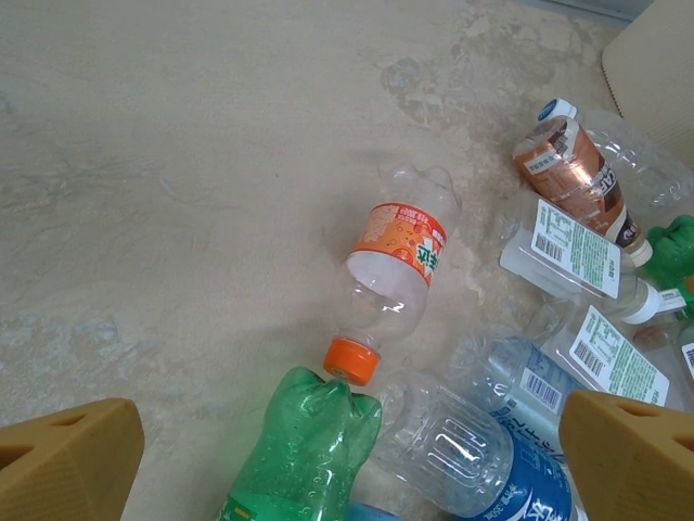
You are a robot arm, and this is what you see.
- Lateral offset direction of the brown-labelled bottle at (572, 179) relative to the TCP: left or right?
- right
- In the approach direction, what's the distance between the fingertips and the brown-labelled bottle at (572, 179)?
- about 29.4 centimeters
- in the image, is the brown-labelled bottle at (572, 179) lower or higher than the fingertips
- higher
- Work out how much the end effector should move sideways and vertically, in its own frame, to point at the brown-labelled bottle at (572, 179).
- right by 19.9 centimeters / down by 2.8 centimeters
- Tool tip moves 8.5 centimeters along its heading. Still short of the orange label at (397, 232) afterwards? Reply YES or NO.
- YES
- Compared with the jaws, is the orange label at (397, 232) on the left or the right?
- right
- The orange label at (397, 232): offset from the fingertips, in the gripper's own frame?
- right by 3.3 centimeters / down by 3.2 centimeters / forward by 18.0 centimeters
